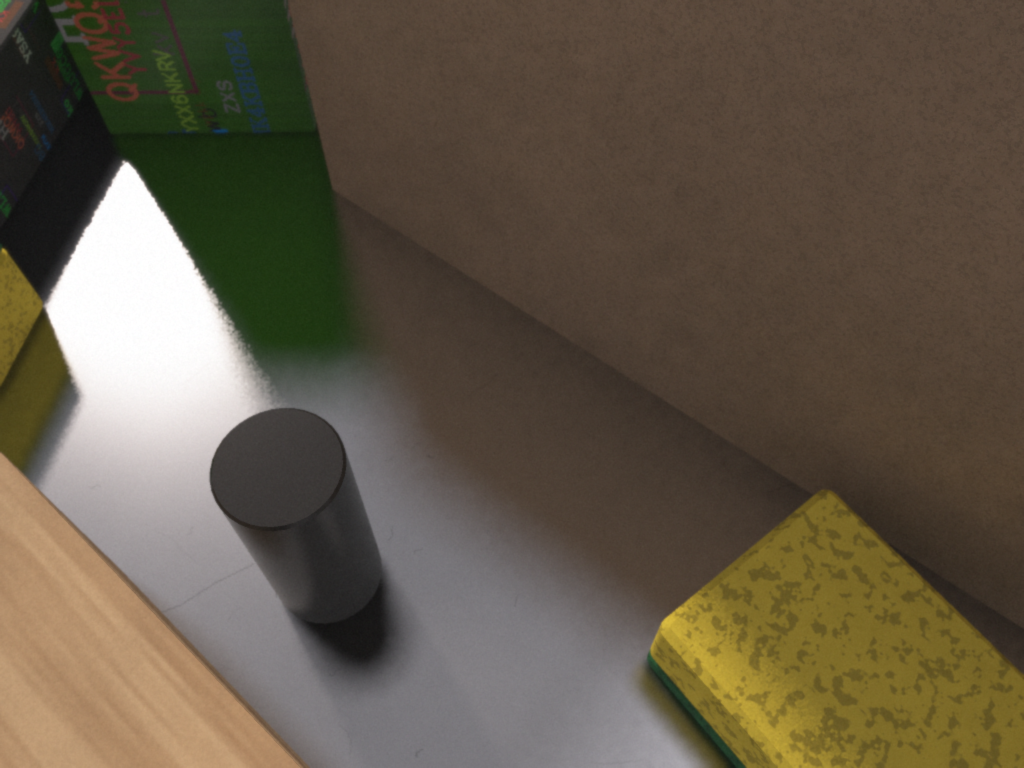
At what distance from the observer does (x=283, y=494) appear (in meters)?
0.20

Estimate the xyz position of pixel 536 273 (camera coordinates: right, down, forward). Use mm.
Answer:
(7, -32, 285)

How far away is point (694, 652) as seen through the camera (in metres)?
0.22

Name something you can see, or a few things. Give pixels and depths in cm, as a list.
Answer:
- cylinder [298, 512]: 20.1 cm

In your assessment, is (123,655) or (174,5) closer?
(123,655)

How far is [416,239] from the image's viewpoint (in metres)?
0.32

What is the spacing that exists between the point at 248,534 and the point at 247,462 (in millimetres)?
15

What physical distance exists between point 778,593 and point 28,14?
29.1 centimetres

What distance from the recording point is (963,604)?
0.26 m

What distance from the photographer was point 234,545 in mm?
267

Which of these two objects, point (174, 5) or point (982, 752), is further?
point (174, 5)

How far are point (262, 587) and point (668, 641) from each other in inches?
4.30

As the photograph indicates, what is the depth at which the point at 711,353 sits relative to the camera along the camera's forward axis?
257 millimetres

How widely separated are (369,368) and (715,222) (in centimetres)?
12.2

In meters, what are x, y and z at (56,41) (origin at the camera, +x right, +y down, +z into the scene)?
(-0.156, -0.117, 0.333)

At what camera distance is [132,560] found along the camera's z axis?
10.44 inches

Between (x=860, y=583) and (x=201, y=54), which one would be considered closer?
(x=860, y=583)

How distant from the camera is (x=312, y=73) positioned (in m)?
0.28
